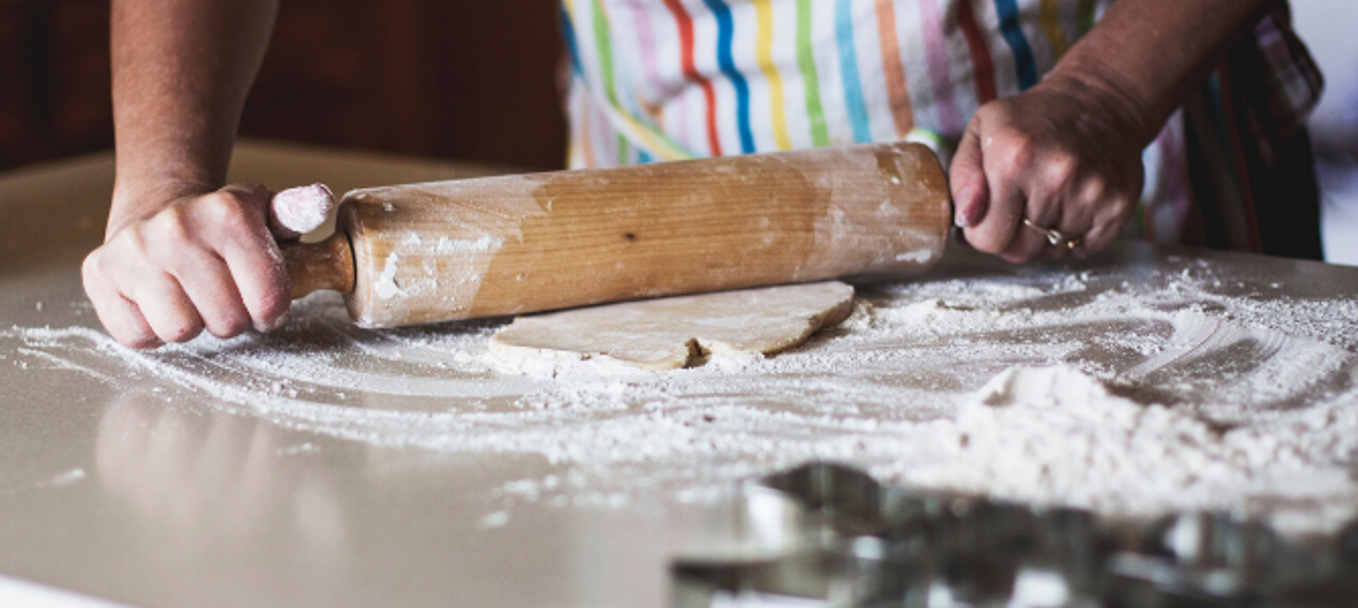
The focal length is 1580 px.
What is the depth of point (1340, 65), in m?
1.036
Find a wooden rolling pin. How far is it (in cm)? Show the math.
Pixel: (631, 236)
Edges: (290, 266), (947, 199)
Size in pixels = √((947 − 290)² + (266 − 199)²) = 660 px
True size ≈ 29.4 cm
Depth = focal length × true size / size in pixels = 1580 × 29.4 / 660 = 70.4 cm
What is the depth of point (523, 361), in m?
0.648
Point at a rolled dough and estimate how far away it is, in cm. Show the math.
Pixel: (682, 327)
Edges: (491, 347), (852, 307)
Size in pixels = √((852 − 491)² + (347 − 307)²) = 363 px
True size ≈ 15.6 cm
Depth = focal length × true size / size in pixels = 1580 × 15.6 / 363 = 67.9 cm
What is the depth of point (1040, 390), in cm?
57.9
